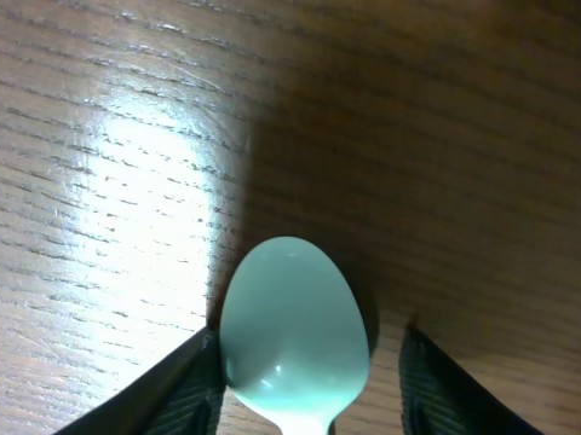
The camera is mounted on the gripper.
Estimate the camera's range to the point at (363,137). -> 7.3 cm from the camera.
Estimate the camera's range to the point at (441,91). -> 6.8 cm from the camera.
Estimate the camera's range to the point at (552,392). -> 10.0 cm from the camera.
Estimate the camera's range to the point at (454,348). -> 9.5 cm from the camera.
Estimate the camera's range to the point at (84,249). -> 8.7 cm from the camera.
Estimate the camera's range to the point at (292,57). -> 6.7 cm from the camera.
